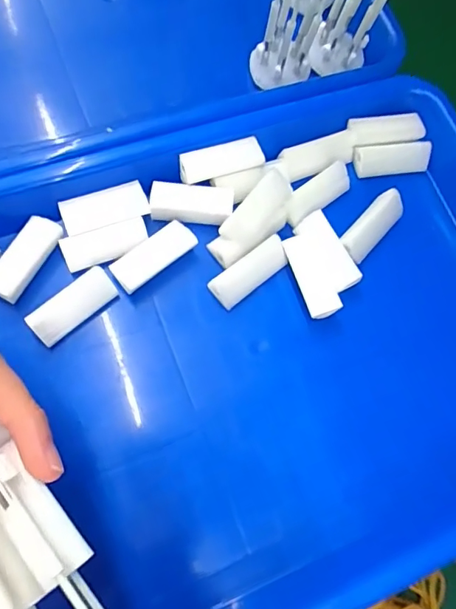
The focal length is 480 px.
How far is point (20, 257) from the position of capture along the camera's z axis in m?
0.25

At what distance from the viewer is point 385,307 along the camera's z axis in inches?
10.98

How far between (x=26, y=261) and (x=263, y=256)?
0.12 meters

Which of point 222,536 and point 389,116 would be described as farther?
point 389,116

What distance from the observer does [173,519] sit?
0.764ft

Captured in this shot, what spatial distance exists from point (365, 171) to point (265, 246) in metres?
0.09

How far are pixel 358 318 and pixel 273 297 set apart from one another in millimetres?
50

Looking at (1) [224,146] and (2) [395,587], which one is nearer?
(2) [395,587]

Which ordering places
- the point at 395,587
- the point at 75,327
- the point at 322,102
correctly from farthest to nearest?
the point at 322,102 > the point at 75,327 > the point at 395,587

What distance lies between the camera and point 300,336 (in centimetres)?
26.4

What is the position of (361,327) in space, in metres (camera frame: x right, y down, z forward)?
(0.075, 0.013, 0.272)

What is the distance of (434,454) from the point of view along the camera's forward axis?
24.9cm

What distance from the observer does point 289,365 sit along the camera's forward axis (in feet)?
0.85

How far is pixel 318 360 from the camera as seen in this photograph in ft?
0.86

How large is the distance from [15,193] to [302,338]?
16.8cm

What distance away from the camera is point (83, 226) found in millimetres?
258

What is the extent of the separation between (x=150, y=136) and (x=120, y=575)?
220 mm

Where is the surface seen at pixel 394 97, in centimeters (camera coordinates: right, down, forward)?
(10.2, -12.6, 29.6)

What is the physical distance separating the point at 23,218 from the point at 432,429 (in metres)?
0.24

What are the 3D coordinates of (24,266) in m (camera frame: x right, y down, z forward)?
(-0.106, -0.020, 0.252)

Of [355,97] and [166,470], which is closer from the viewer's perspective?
[166,470]

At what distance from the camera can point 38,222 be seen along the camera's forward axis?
0.833 feet

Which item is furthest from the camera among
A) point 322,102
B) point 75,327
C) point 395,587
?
point 322,102
